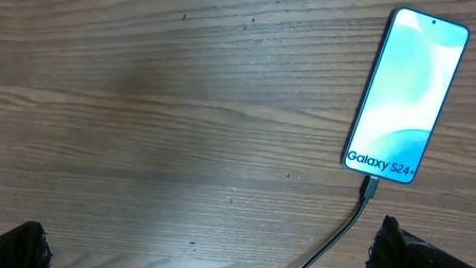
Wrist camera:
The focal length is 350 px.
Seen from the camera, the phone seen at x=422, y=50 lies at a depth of 31.5 cm.
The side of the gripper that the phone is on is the right.
